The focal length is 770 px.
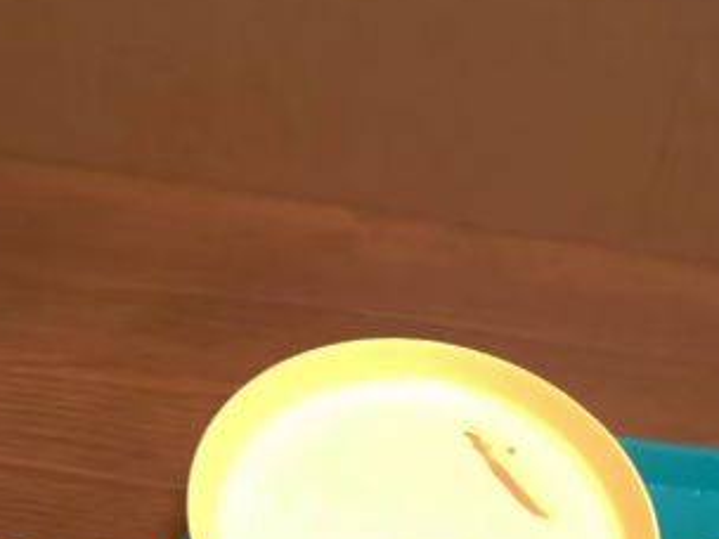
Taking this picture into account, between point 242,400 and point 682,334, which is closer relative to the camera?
point 242,400

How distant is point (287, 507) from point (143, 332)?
16.6cm

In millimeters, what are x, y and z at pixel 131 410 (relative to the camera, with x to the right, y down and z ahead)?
(-107, 67, 370)

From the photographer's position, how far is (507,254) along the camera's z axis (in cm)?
56.8

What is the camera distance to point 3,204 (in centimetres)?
55.1

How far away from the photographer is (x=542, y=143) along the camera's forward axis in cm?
58.1

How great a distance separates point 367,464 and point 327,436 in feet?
0.073

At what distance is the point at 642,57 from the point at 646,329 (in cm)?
20.1

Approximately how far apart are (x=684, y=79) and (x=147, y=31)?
39.1 centimetres

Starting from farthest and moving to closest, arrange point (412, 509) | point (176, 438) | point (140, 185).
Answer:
point (140, 185) > point (176, 438) > point (412, 509)

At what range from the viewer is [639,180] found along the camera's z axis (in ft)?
1.922

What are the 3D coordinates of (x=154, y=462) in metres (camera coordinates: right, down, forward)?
(-0.089, 0.085, 0.340)

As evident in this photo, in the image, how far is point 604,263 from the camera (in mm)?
574

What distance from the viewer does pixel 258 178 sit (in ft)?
2.020

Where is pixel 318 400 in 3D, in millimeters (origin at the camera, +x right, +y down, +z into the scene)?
(-18, 59, 345)

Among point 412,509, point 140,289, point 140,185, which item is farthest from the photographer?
point 140,185

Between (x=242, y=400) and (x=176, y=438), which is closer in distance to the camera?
(x=242, y=400)

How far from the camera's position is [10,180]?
1.915 ft

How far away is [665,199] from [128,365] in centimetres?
41.8

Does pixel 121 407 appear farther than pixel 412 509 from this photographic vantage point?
Yes

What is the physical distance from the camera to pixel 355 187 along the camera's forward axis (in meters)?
0.611

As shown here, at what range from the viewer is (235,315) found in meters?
0.454

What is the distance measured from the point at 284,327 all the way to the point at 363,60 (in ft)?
0.739
